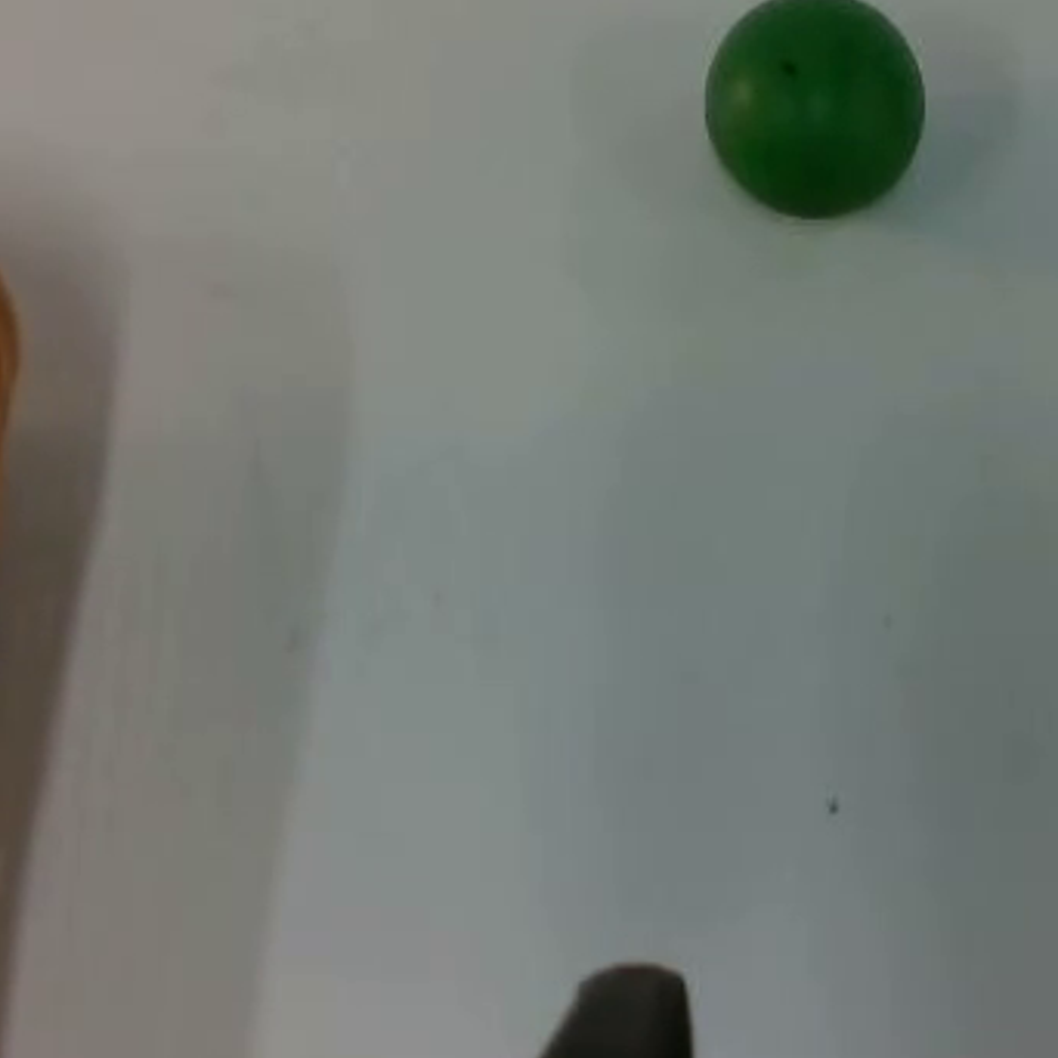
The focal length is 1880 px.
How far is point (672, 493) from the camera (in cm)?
38.1
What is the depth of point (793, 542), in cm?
37.8
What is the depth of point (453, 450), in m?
0.385
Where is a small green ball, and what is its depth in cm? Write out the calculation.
Pixel: (815, 100)
Opposite edges: (703, 105), (923, 105)
Size in the image = 923 - 703 = 220 px
Actual size ≈ 4.3 cm
Depth = focal length · actual size / size in the image = 1880 · 4.3 / 220 = 36.7 cm
